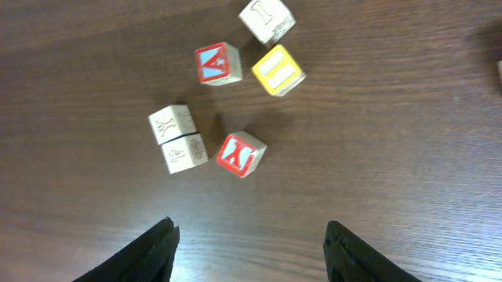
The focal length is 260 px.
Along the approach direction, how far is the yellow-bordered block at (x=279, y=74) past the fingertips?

Close to 13.5 centimetres.

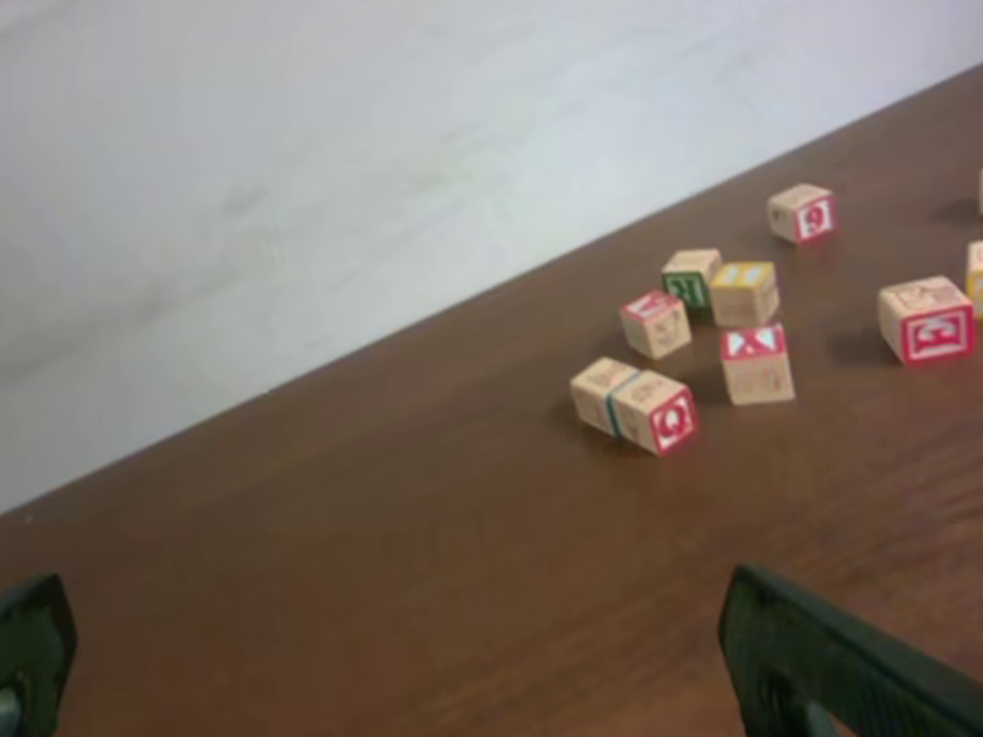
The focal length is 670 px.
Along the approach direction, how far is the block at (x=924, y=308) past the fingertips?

Close to 23.6 centimetres.

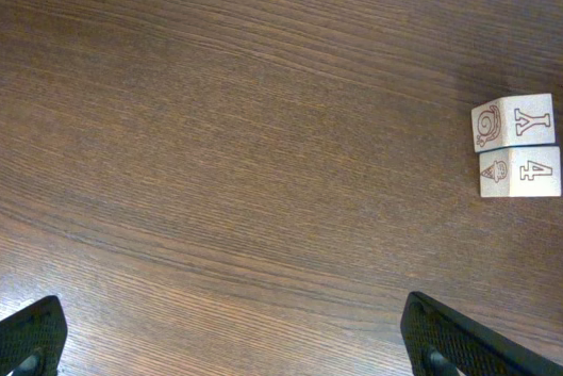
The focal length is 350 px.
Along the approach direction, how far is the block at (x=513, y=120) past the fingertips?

Close to 13.6 centimetres.

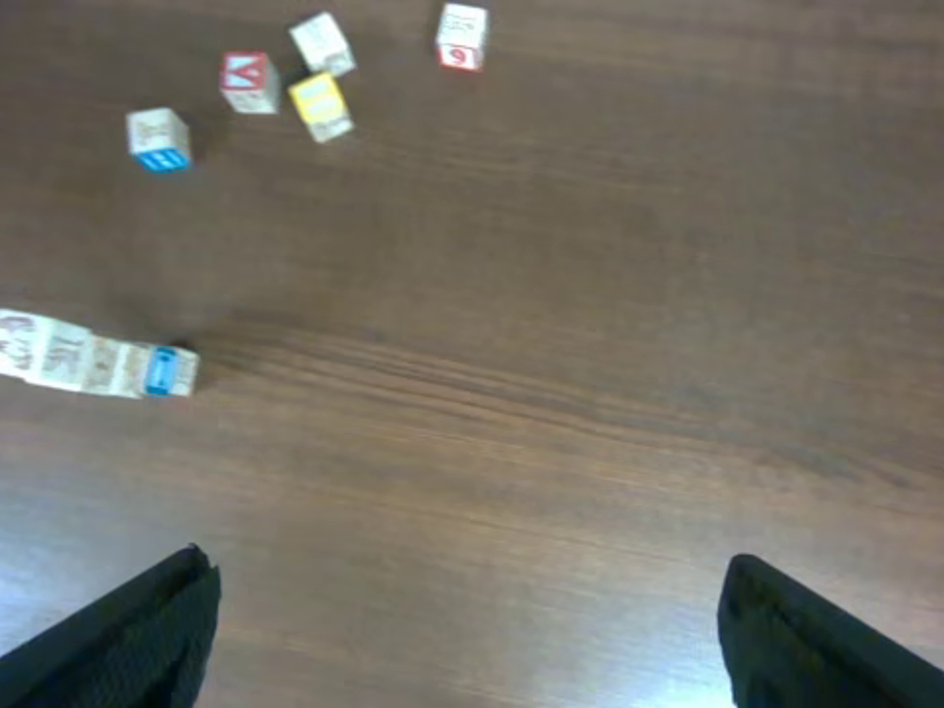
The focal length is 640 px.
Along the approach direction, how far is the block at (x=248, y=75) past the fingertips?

Close to 41.6 centimetres.

